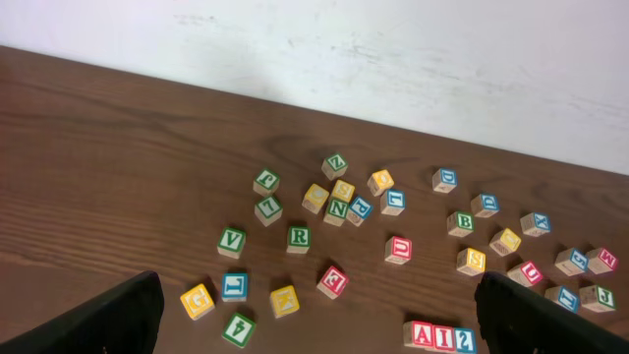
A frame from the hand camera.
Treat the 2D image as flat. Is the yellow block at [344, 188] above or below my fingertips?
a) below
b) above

b)

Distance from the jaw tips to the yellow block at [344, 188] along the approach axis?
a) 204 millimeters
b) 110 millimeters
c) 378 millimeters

c)

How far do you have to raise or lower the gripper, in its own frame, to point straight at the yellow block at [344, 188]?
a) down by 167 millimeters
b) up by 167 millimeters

a)

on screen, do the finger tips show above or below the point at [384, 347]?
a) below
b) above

b)

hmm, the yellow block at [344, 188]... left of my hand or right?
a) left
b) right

b)

